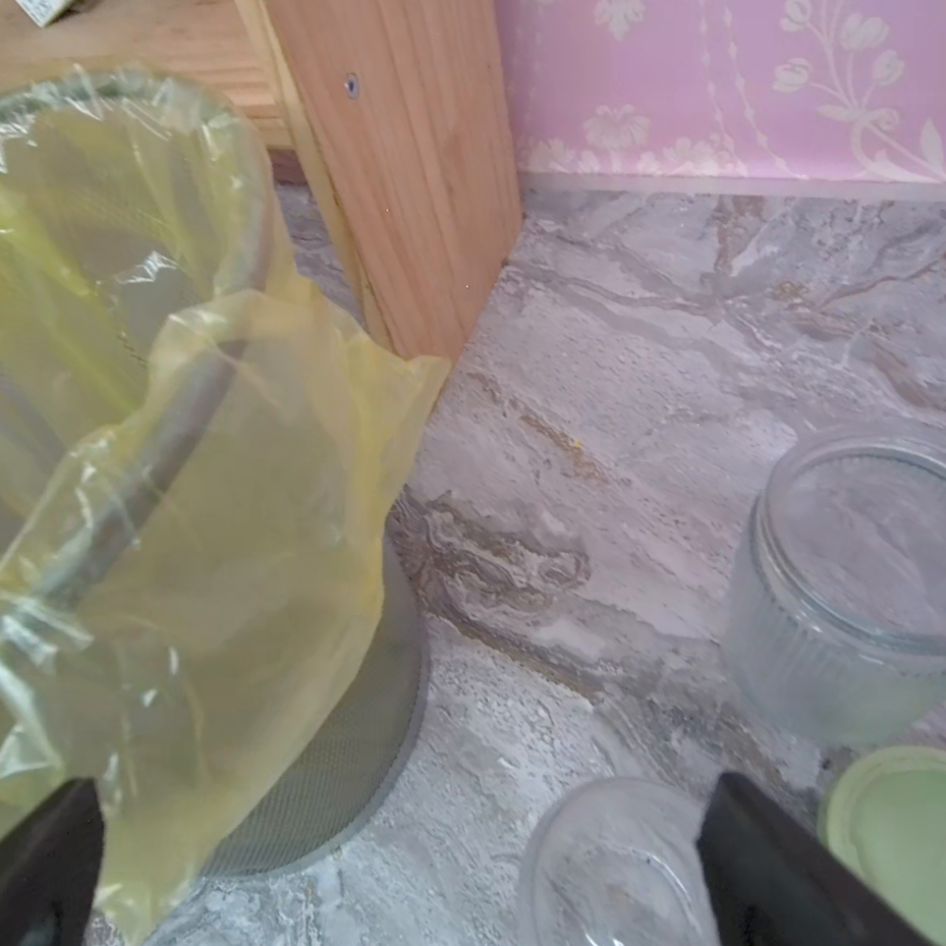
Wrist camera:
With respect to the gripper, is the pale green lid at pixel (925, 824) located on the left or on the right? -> right
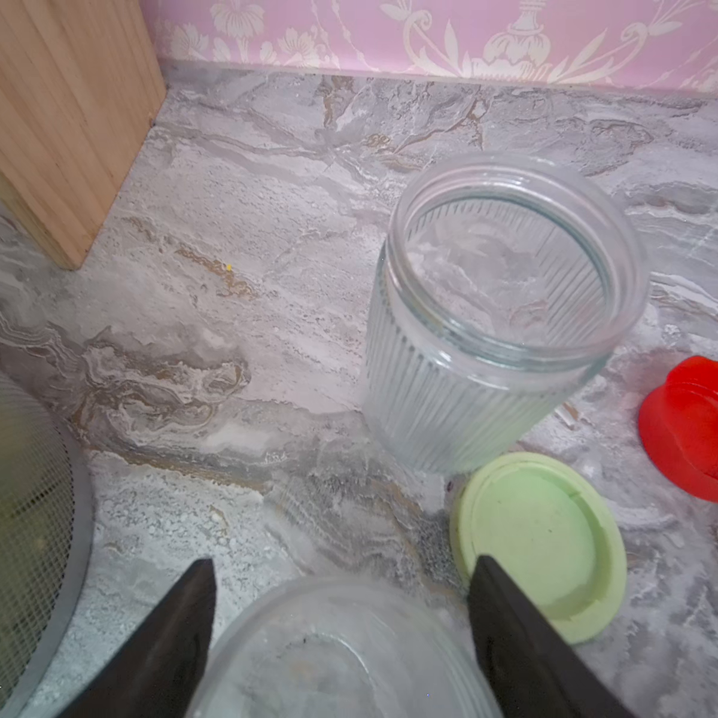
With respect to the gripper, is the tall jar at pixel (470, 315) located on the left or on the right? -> right
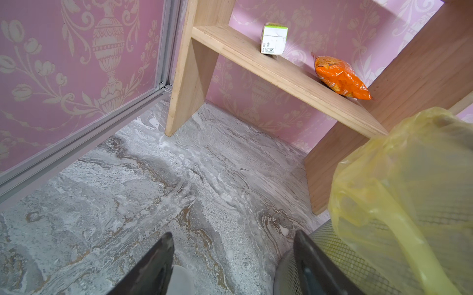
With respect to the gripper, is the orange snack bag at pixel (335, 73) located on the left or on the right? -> right
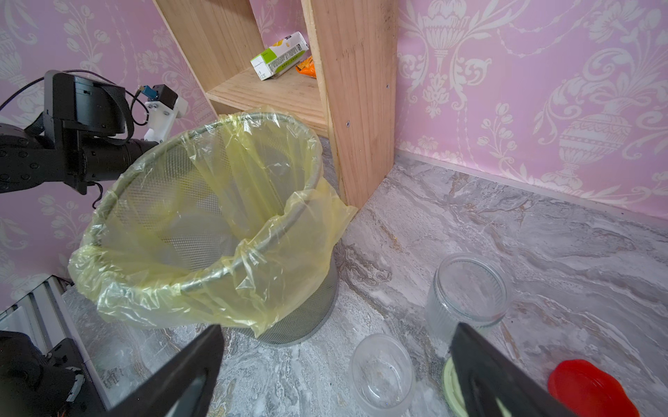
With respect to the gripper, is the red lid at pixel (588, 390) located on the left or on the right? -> right
